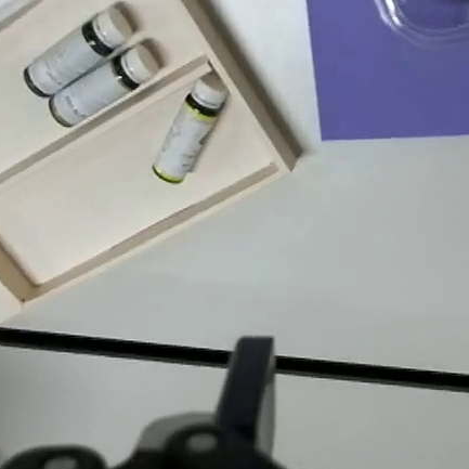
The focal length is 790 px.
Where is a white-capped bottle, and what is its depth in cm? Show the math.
Position in the image: (196, 118)
Endpoints: (165, 181), (217, 76)
Size in pixels = √((217 - 165)² + (181 - 76)²) = 117 px
True size ≈ 8.1 cm
Depth = focal length · true size / size in pixels = 790 · 8.1 / 117 = 54.7 cm
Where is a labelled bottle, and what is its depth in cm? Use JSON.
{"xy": [134, 67], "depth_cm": 51.9}
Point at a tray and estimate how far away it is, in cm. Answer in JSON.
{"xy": [33, 199], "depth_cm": 59.3}
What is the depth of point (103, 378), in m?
0.68
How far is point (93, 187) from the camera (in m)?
0.58
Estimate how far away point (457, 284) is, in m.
0.60
